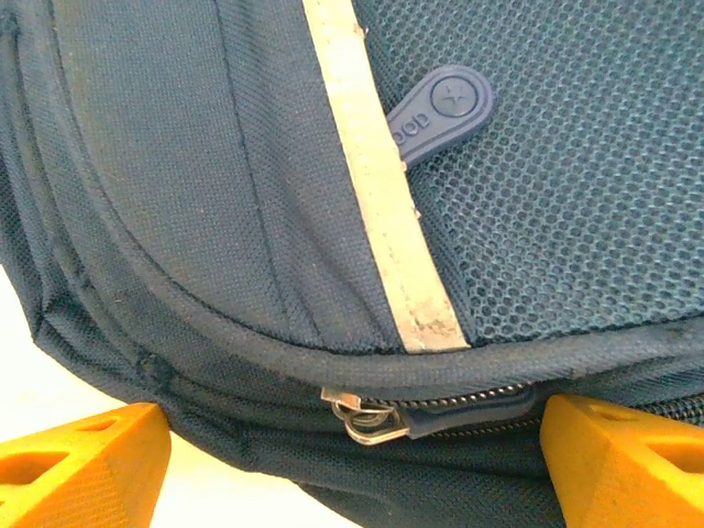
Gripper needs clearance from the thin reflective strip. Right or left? Left
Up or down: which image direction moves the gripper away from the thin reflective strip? Down
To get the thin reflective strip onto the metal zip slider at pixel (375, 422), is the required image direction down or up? Down
